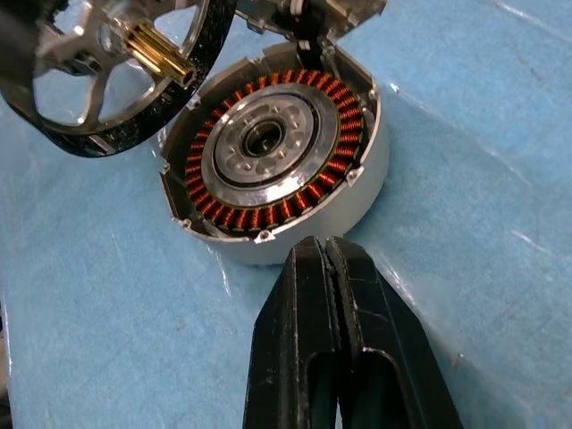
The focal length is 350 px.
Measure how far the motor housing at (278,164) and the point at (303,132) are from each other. 0.014 m
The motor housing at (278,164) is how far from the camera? 0.123 m
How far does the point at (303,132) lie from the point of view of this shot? 0.123 m
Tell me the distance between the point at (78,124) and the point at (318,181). 0.079 m
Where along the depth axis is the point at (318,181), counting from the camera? 0.116 m
